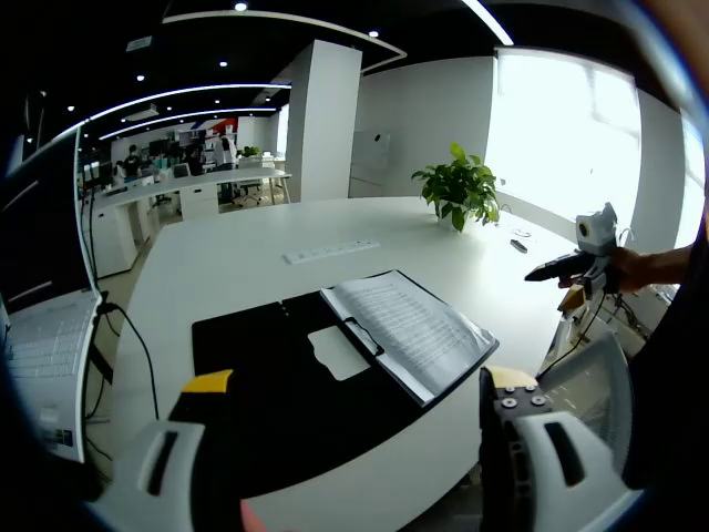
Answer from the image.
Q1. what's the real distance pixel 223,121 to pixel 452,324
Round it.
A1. ~791 centimeters

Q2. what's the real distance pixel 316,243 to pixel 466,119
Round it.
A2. ~256 centimeters

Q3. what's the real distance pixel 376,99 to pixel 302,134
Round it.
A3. ~158 centimeters

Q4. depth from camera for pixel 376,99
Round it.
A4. ~307 centimeters

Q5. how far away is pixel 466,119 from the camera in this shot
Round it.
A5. ~210 centimeters

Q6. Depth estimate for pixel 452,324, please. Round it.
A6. ~40 centimeters

